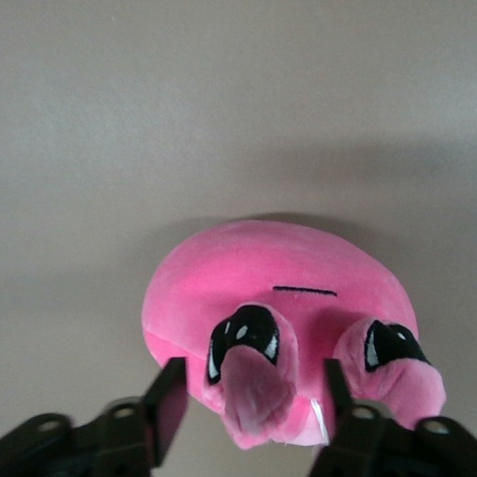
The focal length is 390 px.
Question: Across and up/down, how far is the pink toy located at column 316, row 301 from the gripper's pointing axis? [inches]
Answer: 1.2 right, 1.2 up

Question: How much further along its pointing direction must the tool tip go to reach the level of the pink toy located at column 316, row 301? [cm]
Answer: 4.2

